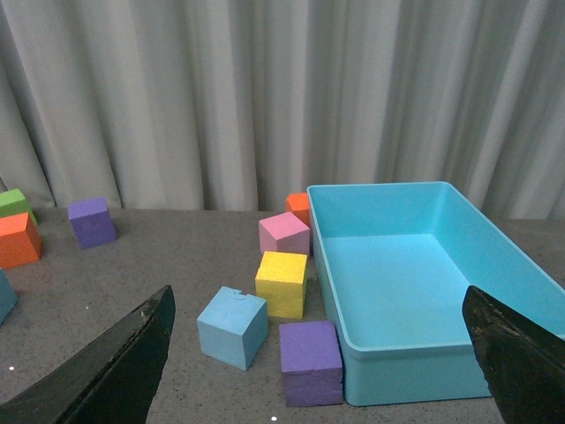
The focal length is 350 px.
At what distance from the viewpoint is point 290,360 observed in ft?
1.11

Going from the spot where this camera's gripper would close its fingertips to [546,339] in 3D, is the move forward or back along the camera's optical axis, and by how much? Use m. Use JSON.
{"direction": "back", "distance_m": 0.025}

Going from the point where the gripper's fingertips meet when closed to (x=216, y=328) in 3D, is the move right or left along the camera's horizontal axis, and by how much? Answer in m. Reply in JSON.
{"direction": "left", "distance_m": 0.080}

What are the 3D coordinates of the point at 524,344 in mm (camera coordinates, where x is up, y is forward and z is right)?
(-28, 76, 53)

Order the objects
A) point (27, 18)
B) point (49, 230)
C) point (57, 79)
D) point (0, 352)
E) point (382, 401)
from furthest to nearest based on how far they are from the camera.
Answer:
point (49, 230) > point (57, 79) > point (27, 18) > point (0, 352) > point (382, 401)

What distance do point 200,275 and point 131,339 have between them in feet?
1.58

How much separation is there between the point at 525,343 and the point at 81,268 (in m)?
0.61

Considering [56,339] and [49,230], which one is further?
[49,230]

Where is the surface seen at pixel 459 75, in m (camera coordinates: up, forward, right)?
(0.234, 0.579, 0.293)

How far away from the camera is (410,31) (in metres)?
0.58

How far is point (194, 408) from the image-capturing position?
0.36m

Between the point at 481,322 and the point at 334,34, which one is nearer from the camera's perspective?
the point at 481,322

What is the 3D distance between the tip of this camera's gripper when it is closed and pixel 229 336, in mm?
305

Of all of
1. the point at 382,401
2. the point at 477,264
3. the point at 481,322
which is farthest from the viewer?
the point at 477,264

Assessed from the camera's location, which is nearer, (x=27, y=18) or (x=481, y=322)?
(x=481, y=322)

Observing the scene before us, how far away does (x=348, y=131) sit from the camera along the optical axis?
0.68 m

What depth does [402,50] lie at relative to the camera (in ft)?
1.90

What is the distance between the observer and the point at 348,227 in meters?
0.62

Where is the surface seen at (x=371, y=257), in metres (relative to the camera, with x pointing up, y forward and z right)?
(-0.067, 0.575, 0.144)

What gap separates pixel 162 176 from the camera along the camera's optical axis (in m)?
0.68

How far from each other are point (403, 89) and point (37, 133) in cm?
68.9

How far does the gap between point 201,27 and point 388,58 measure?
1.016ft

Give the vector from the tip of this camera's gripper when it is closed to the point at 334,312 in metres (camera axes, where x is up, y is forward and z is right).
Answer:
(-0.078, 0.266, 0.046)

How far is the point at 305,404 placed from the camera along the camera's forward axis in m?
0.36

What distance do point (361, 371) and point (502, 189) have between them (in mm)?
579

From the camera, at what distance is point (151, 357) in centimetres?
8.5

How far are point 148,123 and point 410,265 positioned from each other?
20.06 inches
